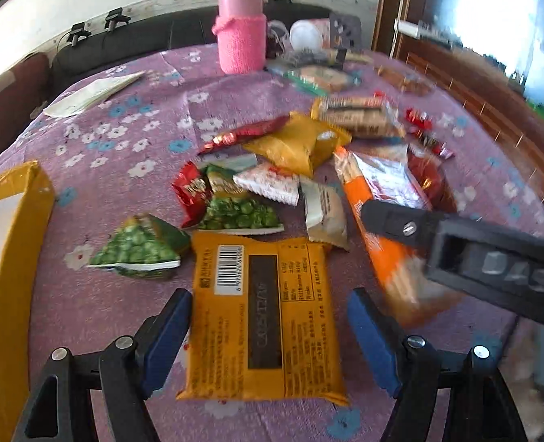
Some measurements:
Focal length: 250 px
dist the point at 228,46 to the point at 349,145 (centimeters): 25.8
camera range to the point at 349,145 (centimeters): 23.2
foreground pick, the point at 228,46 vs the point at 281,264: point at 281,264
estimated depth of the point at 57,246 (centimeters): 14.6
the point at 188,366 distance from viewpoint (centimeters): 9.2
